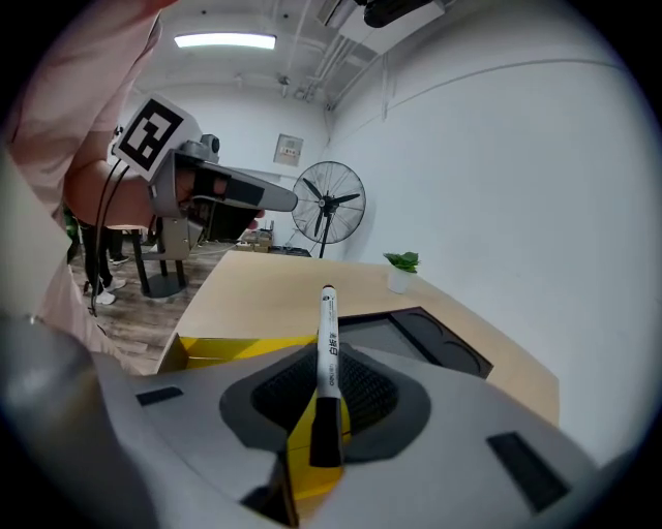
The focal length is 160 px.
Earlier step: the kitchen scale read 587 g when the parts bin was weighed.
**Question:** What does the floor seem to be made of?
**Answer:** Wood or wood-look planks

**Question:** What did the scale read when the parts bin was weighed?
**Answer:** 587 g

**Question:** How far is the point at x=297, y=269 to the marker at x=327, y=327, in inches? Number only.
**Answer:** 18.6

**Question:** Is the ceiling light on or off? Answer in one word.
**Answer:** On

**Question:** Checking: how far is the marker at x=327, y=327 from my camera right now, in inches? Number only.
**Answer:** 4.7

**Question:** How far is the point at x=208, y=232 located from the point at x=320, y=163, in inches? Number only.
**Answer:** 51.8

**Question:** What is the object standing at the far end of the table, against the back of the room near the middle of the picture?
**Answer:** It is a black fan with a round wire cage on a stand.

